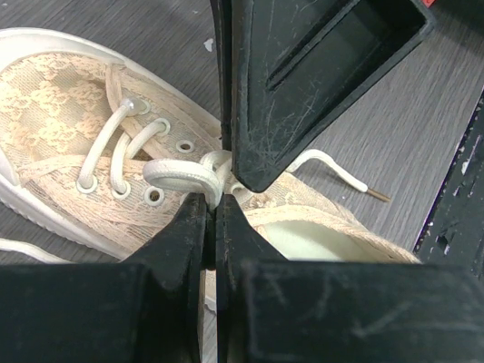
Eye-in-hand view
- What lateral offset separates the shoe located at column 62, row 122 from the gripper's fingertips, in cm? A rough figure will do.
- Close to 7 cm to the left.
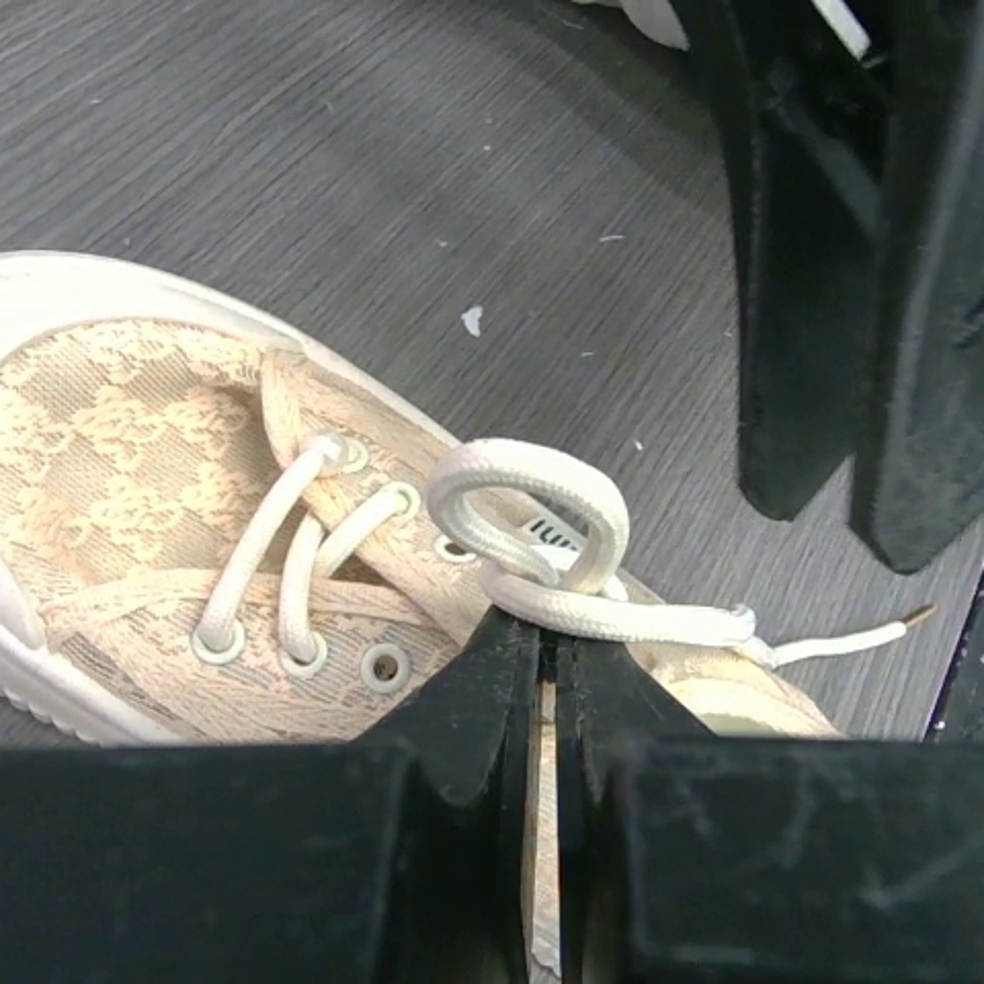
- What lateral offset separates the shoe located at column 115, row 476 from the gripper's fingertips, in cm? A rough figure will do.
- Close to 8 cm to the left.
